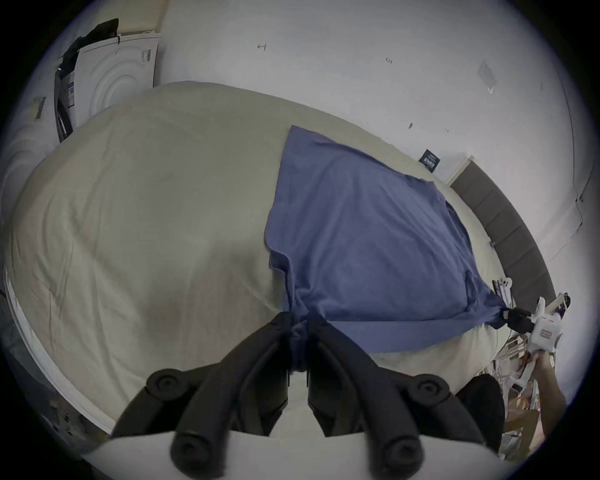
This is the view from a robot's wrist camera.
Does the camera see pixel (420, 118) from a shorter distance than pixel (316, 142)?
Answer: no
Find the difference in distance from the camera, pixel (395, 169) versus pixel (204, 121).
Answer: around 22.1 cm
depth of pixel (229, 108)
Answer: around 38.7 cm
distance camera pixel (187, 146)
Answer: around 23.1 cm
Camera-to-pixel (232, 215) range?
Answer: around 19.3 cm
